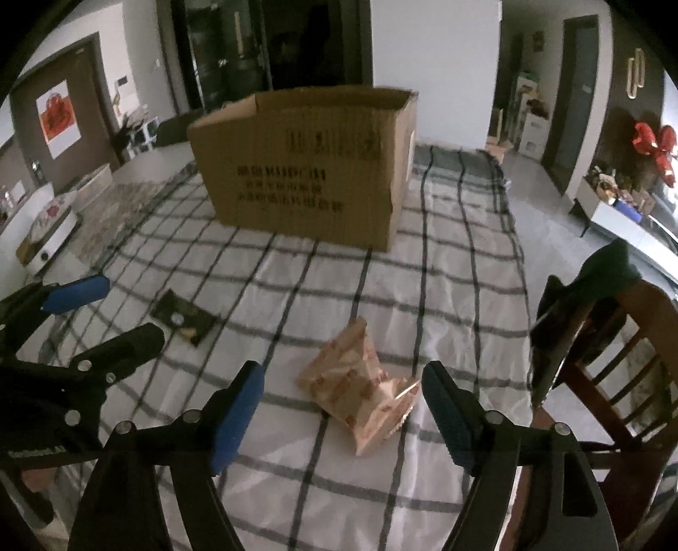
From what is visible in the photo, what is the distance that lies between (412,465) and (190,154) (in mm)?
854

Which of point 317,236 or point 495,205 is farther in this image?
point 495,205

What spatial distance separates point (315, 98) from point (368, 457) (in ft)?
1.277

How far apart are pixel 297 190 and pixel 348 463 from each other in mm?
237

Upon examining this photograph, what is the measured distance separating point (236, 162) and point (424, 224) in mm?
227

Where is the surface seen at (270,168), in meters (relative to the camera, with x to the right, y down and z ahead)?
(-0.069, -0.119, 0.225)

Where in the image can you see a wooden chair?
(615, 360)

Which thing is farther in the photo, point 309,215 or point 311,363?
point 309,215

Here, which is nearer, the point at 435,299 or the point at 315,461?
the point at 315,461

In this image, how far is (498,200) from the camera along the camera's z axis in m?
0.332

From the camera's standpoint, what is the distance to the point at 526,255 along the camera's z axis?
4.182ft

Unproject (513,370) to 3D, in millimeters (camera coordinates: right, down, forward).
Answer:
(141, 65, 176)

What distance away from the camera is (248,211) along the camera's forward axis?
28.6 centimetres

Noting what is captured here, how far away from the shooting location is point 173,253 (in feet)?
0.989

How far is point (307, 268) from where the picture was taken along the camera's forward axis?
0.265 meters

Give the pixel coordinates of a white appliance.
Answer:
[55, 244]

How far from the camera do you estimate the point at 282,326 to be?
0.733ft

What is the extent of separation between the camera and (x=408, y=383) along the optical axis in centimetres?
15.8

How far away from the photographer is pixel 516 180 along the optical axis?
1.886 metres
